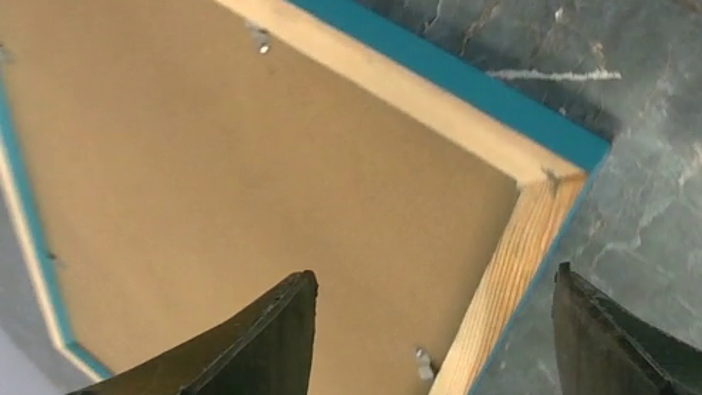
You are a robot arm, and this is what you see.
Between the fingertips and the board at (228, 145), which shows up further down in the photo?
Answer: The fingertips
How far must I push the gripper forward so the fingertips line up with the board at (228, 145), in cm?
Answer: 12.0 cm
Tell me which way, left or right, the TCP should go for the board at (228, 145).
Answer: Left
